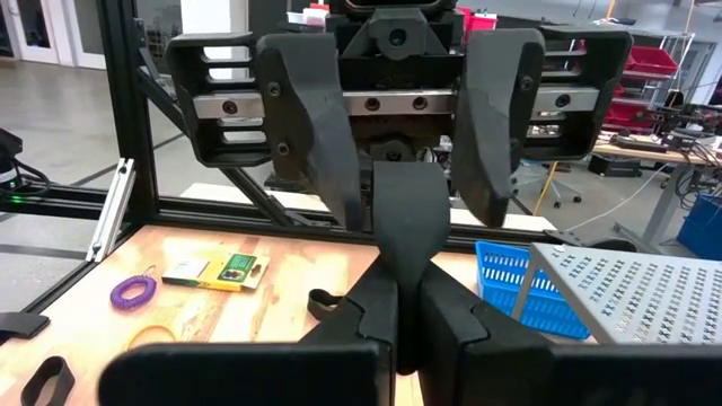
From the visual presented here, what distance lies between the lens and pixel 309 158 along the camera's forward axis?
0.12 metres

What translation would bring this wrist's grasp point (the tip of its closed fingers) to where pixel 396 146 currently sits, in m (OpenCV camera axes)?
(0.005, -0.045, 0.057)

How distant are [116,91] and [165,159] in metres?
2.86

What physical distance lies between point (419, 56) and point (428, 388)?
12.5cm

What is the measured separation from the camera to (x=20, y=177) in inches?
23.45

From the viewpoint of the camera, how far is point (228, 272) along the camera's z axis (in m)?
0.47

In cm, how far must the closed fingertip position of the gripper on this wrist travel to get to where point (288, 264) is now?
43.4

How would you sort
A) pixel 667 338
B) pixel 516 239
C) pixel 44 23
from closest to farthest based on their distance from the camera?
1. pixel 667 338
2. pixel 516 239
3. pixel 44 23

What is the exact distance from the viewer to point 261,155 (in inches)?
6.54

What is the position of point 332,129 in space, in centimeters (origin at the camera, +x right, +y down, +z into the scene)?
(-1.0, -2.4, 11.8)

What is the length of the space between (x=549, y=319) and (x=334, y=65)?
42.1 centimetres

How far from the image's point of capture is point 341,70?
0.15 metres

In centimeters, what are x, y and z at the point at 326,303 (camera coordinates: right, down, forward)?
(-4.3, 11.8, 43.0)

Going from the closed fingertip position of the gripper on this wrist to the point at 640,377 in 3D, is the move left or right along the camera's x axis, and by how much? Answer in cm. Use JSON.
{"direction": "right", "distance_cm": 1.6}

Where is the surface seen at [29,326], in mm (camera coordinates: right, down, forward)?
(-331, 122, 359)

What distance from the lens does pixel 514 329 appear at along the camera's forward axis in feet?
0.20

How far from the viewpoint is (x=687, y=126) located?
2.40 metres

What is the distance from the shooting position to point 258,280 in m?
0.47

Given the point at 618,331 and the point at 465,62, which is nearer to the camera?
the point at 465,62

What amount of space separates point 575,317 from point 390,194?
42.2 centimetres

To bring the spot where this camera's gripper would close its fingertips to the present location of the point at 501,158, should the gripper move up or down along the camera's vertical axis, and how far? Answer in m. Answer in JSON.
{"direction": "up", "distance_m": 0.033}

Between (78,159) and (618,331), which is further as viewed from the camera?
(78,159)

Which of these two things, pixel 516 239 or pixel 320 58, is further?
pixel 516 239

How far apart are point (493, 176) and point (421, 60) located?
7.0 cm

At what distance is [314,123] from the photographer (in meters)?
0.12

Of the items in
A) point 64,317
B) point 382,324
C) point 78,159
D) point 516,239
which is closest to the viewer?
point 382,324
